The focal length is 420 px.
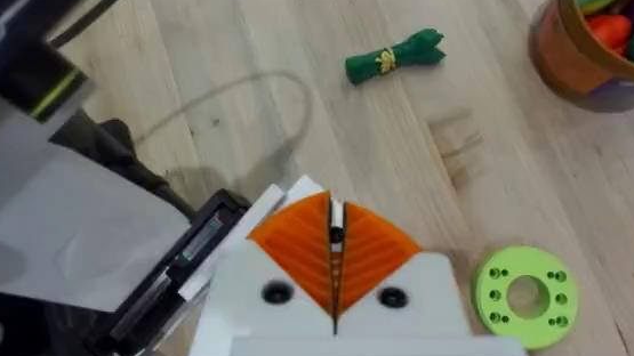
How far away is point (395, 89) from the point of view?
426 mm

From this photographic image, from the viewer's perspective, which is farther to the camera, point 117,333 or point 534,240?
point 534,240

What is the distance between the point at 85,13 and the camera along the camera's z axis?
18.05 inches

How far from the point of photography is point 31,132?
0.448ft

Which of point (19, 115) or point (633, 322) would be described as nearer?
point (19, 115)

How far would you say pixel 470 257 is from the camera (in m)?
0.394

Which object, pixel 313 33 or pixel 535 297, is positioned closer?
pixel 535 297

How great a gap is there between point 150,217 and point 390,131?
0.909 ft

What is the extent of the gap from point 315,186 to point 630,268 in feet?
1.120

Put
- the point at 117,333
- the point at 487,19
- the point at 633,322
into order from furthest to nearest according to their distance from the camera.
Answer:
the point at 487,19 > the point at 633,322 > the point at 117,333

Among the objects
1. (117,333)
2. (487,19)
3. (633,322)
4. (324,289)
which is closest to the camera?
(324,289)

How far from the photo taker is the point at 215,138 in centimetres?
42.8

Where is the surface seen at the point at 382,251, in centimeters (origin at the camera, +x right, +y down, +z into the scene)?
(2.1, 2.4, 13.5)

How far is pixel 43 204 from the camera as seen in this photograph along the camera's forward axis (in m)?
0.154

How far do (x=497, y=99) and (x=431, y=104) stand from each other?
2.63 inches

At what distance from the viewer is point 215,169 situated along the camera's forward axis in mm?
423

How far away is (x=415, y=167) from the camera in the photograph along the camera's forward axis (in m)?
0.412

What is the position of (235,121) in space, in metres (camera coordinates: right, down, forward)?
(-0.083, -0.058, 0.430)

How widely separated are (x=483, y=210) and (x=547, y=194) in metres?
0.064

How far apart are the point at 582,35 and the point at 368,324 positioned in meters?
0.337

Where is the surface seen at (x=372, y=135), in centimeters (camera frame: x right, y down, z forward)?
(5.6, -4.3, 41.9)

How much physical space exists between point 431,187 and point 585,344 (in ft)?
0.648

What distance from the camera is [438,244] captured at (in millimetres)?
398
